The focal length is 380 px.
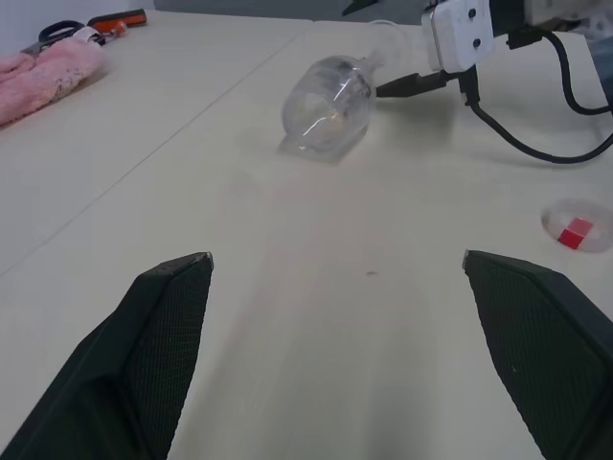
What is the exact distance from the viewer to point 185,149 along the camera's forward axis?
1.158 ft

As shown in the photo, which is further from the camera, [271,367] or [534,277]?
[271,367]

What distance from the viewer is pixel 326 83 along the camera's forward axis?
0.32 m

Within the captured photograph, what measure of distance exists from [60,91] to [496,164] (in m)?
0.47

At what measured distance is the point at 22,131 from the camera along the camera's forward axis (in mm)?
387

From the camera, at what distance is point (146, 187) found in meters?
0.31

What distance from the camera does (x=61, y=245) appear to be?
26.2 cm

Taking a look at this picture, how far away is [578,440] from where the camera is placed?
0.06m

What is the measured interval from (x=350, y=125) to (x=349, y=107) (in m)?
0.01

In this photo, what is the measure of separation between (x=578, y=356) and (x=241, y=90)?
439 millimetres

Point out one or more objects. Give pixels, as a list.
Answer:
- wine glass [326, 101]

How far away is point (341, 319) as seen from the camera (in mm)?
212

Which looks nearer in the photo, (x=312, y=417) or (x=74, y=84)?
(x=312, y=417)

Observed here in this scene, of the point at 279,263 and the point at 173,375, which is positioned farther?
the point at 279,263

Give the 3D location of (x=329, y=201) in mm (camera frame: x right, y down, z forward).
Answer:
(18, -24, 288)

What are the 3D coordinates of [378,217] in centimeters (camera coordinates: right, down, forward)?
(5.3, -1.1, 27.2)

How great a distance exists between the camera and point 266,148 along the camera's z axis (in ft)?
1.13
